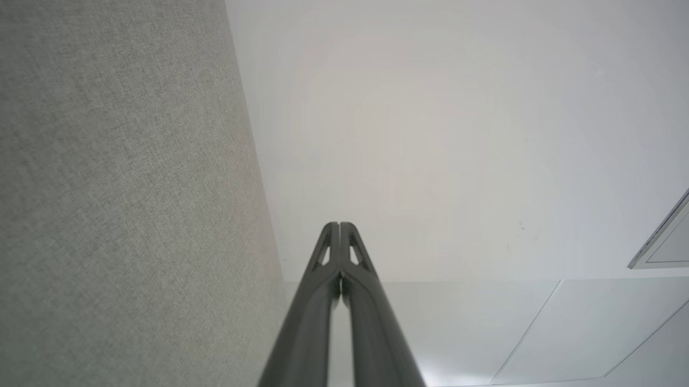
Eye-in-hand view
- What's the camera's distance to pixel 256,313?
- Approximately 0.378 meters
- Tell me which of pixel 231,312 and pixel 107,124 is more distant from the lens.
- Pixel 231,312
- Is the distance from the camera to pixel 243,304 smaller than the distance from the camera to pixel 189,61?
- No
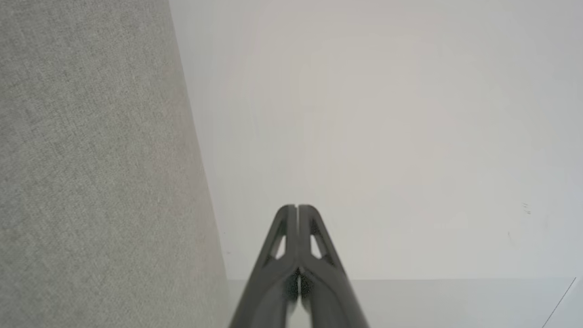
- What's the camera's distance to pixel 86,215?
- Approximately 0.203 meters
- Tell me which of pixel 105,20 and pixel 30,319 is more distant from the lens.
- Pixel 105,20
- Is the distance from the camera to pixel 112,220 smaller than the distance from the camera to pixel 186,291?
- Yes
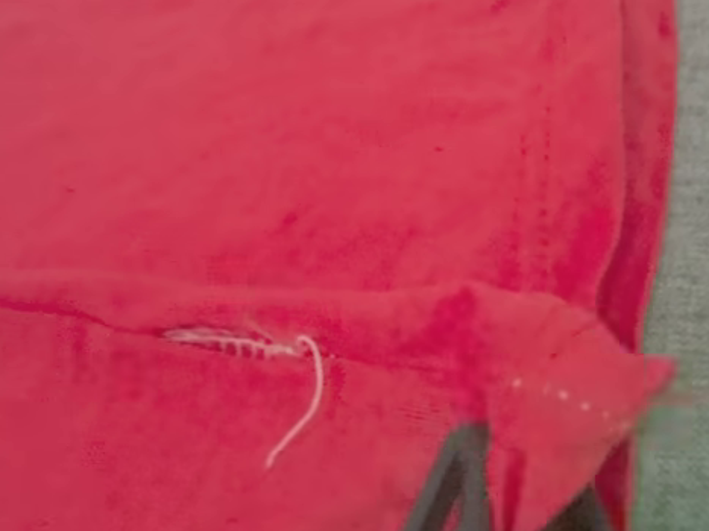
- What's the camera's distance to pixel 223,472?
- Approximately 0.115 meters
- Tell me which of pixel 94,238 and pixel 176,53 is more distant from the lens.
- Pixel 176,53
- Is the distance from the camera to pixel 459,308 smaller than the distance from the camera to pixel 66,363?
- Yes
